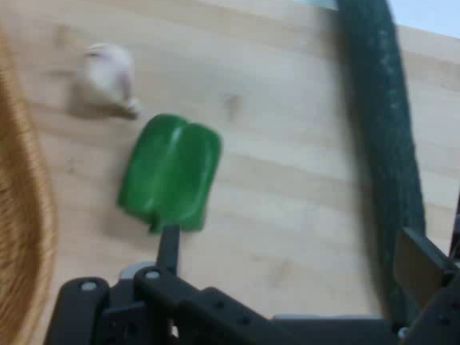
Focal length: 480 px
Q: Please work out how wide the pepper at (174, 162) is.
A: 5.7 cm
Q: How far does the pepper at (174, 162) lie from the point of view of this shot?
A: 32.7 cm
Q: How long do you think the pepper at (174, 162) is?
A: 8.4 cm
